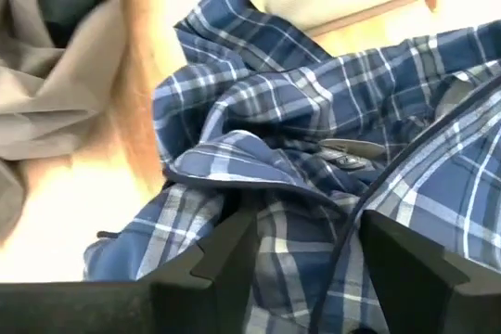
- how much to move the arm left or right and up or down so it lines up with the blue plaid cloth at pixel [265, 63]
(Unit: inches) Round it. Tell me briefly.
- 1 inch left and 2 inches up, then it's aligned.
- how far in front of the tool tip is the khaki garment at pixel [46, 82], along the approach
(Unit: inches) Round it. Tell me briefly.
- About 4 inches along the axis.
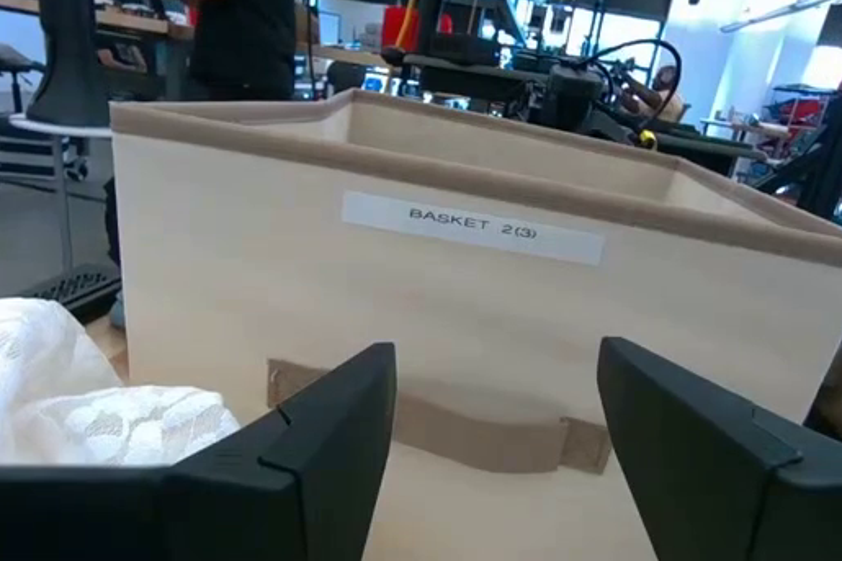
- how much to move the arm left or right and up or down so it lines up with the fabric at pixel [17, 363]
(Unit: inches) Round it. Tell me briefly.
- 5 inches left and 1 inch down, then it's aligned.
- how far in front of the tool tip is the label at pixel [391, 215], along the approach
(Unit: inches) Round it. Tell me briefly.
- About 4 inches along the axis.
